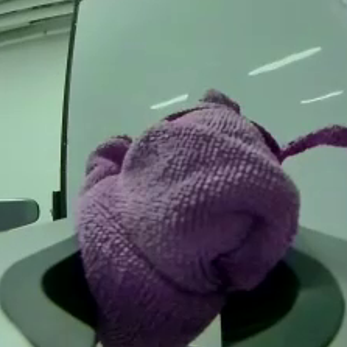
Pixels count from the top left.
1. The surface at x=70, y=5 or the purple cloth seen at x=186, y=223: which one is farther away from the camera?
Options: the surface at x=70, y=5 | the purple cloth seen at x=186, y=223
the surface at x=70, y=5
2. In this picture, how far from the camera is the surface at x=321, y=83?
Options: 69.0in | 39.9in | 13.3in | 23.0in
13.3in
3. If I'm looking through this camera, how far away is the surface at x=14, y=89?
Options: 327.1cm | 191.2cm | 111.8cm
191.2cm
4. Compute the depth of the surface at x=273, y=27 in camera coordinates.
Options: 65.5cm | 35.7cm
35.7cm
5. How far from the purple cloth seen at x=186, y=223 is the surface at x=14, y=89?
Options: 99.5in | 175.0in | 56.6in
99.5in
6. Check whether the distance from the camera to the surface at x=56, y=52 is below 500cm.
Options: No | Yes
Yes
